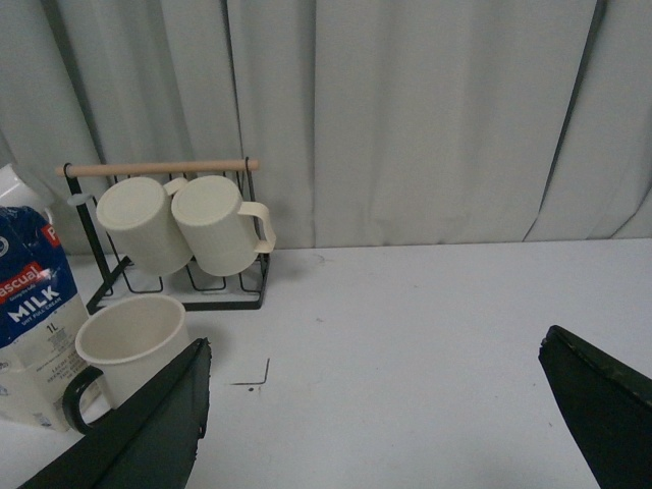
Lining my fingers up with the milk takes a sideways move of 24.2 cm to the left.
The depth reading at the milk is 32.3 cm.
